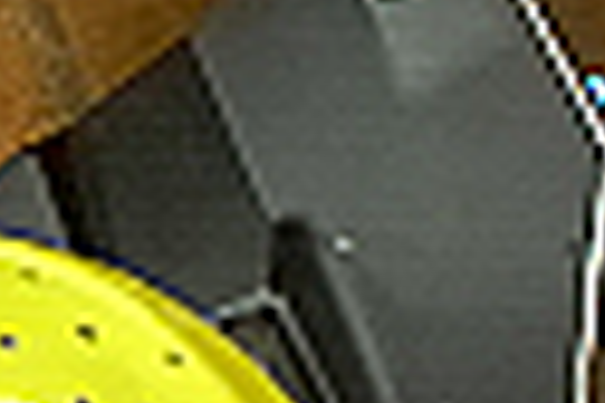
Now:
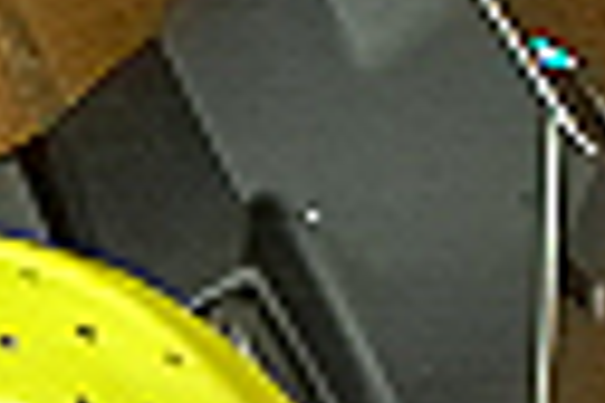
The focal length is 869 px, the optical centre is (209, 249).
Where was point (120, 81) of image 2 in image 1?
[148, 82]
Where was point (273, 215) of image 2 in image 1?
[301, 238]
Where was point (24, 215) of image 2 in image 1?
[42, 215]
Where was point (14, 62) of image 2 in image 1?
[40, 49]
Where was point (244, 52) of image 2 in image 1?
[282, 66]
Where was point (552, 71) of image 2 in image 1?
out of view
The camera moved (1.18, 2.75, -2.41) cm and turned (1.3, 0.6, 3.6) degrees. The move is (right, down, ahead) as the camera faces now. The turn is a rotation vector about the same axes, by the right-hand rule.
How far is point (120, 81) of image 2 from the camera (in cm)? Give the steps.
Same point in image 1: (148, 82)
Lens distortion: small
With the camera's turn undone = (148, 82) rotated by (-1.3, -0.6, -3.6) degrees = (129, 107)
Parallax in y = 107 - 81 = 26 px
Pixels from centre = 107 - 249 = -142 px
Depth = (focal length · move down - pixels from centre · move ahead) / parallax = (869 · 2.75 - (-142) · (-2.41)) / 26 = (2389.75 - 342.22) / 26 = 2047.53 / 26 = 78.8 cm
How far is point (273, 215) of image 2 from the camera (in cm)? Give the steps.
Same point in image 1: (301, 238)
Lens distortion: small
With the camera's turn undone = (301, 238) rotated by (-1.3, -0.6, -3.6) degrees = (292, 252)
Parallax in y = 252 - 215 = 37 px
Pixels from centre = 252 - 249 = 3 px
Depth = (focal length · move down - pixels from centre · move ahead) / parallax = (869 · 2.75 - 3 · (-2.41)) / 37 = (2389.75 - (-7.23)) / 37 = 2396.98 / 37 = 64.8 cm
